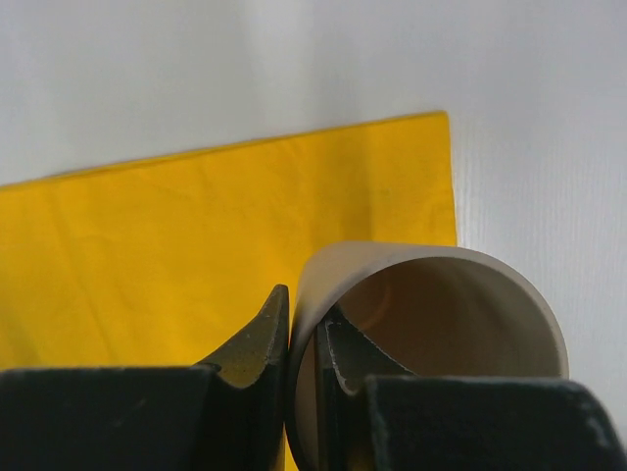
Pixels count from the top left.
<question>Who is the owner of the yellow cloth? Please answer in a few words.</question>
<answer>The photo cannot tell.</answer>
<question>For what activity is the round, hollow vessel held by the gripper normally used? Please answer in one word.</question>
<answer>Drinking</answer>
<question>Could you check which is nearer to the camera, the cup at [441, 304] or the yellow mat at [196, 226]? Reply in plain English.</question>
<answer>Closer: the cup</answer>
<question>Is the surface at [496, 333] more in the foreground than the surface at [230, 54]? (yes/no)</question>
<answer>yes</answer>
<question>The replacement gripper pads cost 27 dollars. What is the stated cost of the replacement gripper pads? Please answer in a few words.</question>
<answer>27 dollars.</answer>
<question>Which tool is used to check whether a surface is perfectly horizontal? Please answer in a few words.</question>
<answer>A spirit level.</answer>
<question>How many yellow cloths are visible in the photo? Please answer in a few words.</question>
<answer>One yellow cloth.</answer>
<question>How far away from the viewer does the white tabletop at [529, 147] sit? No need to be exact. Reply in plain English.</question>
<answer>Roughly 25 cm from the viewpoint.</answer>
